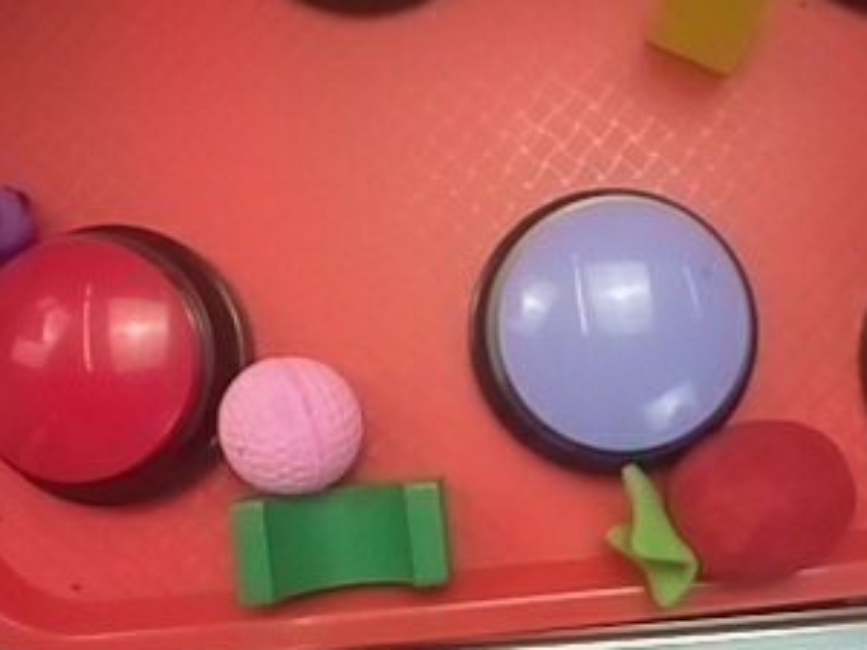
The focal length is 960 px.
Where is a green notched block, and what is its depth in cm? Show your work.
Position in the image: (339, 541)
Edge pixels: (236, 553), (446, 531)
Span in pixels = sqrt((446 - 236)^2 + (553 - 531)^2) = 211 px
True span: about 5.8 cm
Distance from the camera = focal length * true span / span in pixels = 960 * 5.8 / 211 = 26.4 cm
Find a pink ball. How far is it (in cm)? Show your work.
Position in the image: (293, 420)
Edge pixels: (218, 426), (362, 426)
Span in pixels = 362 - 218 = 144 px
True span: about 4.0 cm
Distance from the camera = focal length * true span / span in pixels = 960 * 4.0 / 144 = 26.7 cm
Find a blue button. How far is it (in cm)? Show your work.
Position in the image: (614, 322)
Edge pixels: (482, 349), (753, 307)
Span in pixels = sqrt((753 - 482)^2 + (349 - 307)^2) = 274 px
True span: about 7.7 cm
Distance from the camera = focal length * true span / span in pixels = 960 * 7.7 / 274 = 27.0 cm
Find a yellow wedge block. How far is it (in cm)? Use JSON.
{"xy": [712, 1], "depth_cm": 26.6}
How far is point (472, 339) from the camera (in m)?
0.283
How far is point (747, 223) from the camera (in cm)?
30.0
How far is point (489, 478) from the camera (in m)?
0.292
